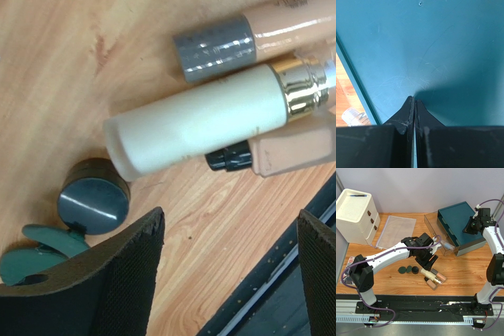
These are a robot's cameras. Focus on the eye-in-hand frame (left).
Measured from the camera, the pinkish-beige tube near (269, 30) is 0.196 meters away.
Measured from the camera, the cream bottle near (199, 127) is 0.208 meters away.
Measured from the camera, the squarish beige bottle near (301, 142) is 0.226 meters away.
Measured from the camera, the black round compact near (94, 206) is 0.235 meters away.
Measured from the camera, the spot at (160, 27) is 0.221 meters away.
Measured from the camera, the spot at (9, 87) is 0.233 meters away.
